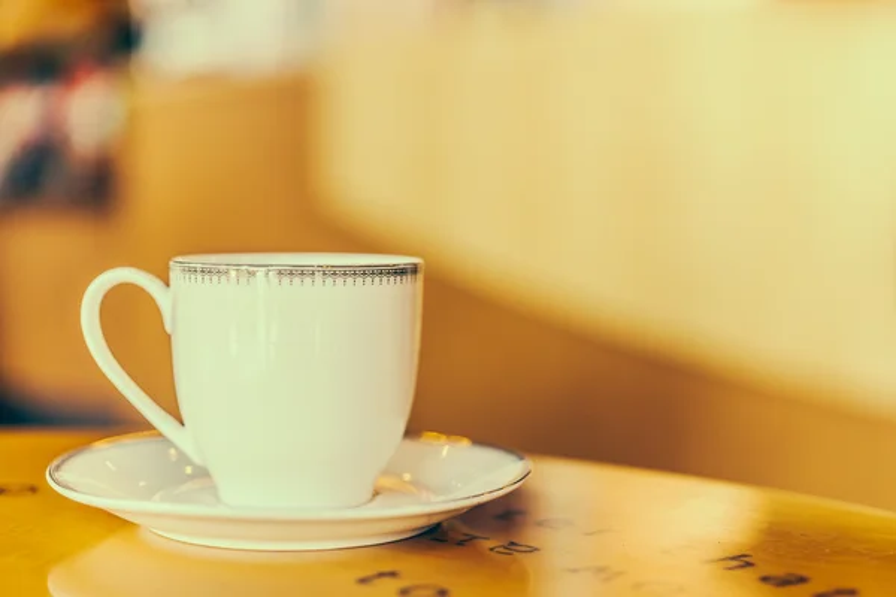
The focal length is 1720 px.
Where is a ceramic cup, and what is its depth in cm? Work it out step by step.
Position in the image: (281, 367)
Edges: (81, 326), (412, 397)
Apparent size = sqrt((412 - 81)^2 + (397 - 326)^2) = 339 px
Physical size ≈ 9.8 cm
Distance from the camera = focal length * physical size / apparent size = 1720 * 9.8 / 339 = 49.7 cm
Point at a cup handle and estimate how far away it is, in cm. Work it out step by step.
Position in the image: (115, 366)
Edges: (103, 272), (196, 463)
Apparent size = sqrt((196 - 103)^2 + (463 - 272)^2) = 212 px
Physical size ≈ 6.4 cm
Distance from the camera = focal length * physical size / apparent size = 1720 * 6.4 / 212 = 51.9 cm
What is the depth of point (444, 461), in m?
0.570
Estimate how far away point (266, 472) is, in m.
0.496
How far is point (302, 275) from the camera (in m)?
0.484
